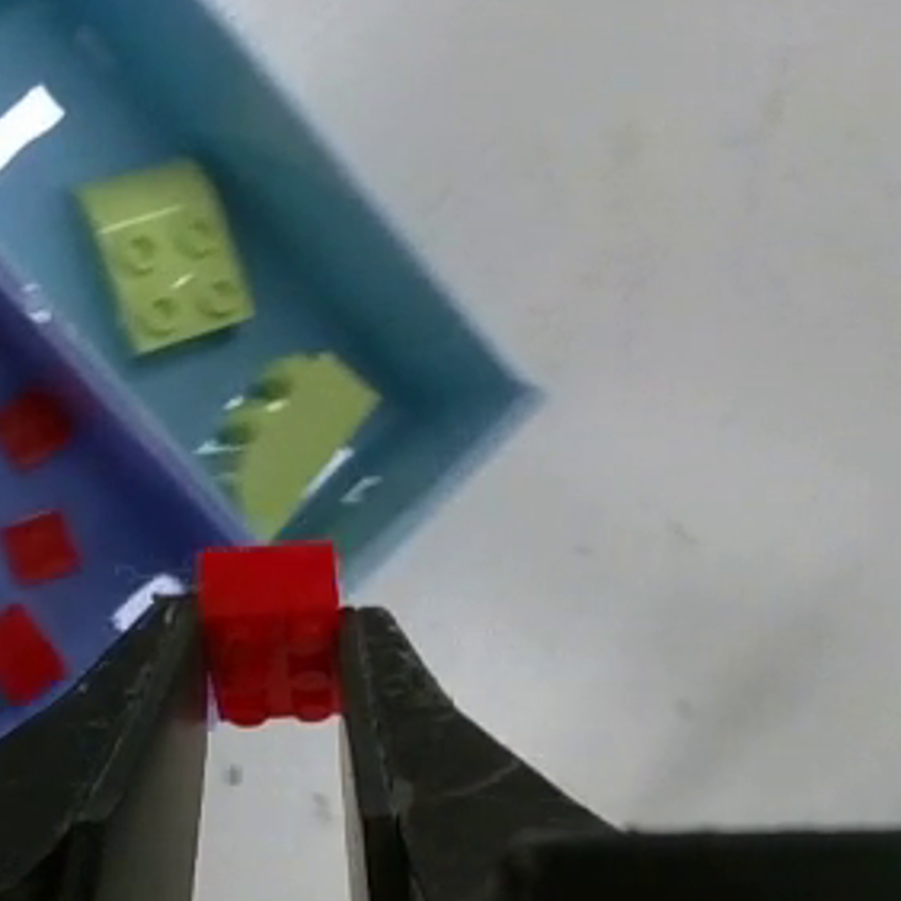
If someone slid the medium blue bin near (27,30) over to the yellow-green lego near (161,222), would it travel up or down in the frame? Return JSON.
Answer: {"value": "down"}
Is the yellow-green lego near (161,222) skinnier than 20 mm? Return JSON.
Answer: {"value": false}
